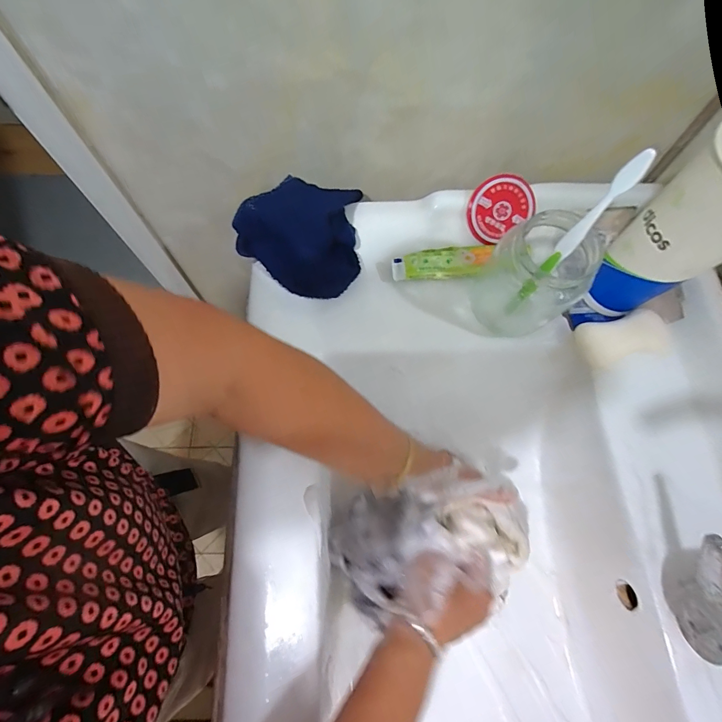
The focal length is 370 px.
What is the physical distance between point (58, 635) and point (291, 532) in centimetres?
15.7

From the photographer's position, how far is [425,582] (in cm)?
29.1

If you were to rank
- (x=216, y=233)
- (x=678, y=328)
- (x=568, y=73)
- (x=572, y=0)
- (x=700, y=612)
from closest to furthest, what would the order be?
(x=700, y=612) < (x=572, y=0) < (x=568, y=73) < (x=678, y=328) < (x=216, y=233)

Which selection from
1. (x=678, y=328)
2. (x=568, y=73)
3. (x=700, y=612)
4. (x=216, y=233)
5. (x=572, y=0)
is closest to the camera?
(x=700, y=612)

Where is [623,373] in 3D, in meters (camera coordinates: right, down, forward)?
(0.268, 0.013, 0.377)

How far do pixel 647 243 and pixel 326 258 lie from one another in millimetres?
282

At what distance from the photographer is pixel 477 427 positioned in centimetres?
45.2

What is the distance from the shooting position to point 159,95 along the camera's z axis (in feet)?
1.09

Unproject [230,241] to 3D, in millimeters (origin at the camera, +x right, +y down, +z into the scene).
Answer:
(-176, -161, 499)

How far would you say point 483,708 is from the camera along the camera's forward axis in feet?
1.30

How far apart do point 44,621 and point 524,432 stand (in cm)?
44.1

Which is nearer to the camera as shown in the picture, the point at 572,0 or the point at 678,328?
the point at 572,0

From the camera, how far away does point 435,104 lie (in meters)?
0.36

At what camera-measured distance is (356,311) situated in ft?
1.29

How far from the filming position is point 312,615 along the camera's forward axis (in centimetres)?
28.4

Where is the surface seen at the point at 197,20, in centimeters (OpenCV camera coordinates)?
(-12.6, -26.3, 28.4)

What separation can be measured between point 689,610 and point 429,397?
0.861 feet

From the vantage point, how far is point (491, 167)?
1.353ft

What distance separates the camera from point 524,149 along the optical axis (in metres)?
0.39

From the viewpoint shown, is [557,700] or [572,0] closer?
[572,0]

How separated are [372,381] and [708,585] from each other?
0.29 meters

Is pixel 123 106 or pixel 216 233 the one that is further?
pixel 216 233

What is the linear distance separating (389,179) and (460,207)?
0.292 feet
